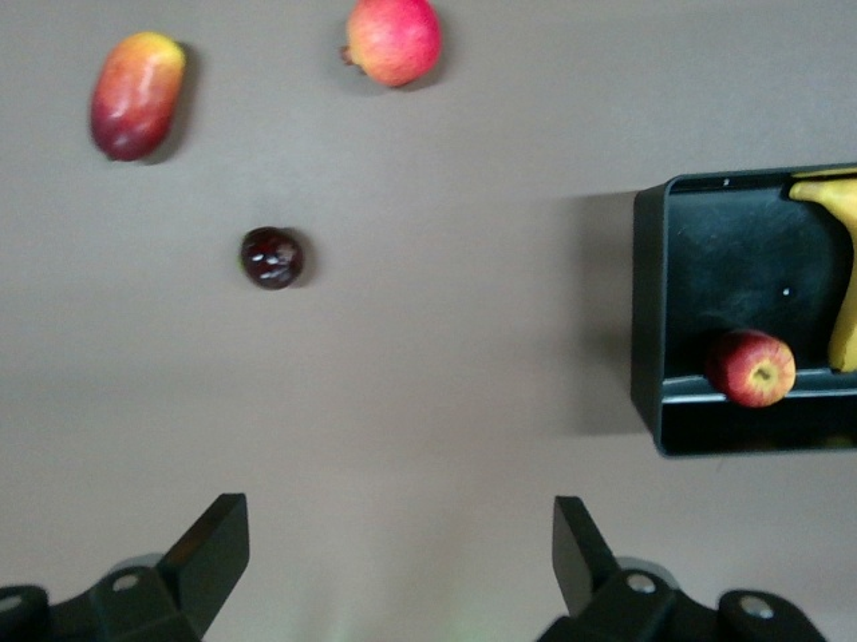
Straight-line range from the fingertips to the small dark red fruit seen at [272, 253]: 372 millimetres.
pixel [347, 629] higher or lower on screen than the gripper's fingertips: Lower.
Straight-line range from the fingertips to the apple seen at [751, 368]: 428 millimetres.
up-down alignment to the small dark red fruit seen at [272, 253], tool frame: Up by 102 millimetres.
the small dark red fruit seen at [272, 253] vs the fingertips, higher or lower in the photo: Higher.
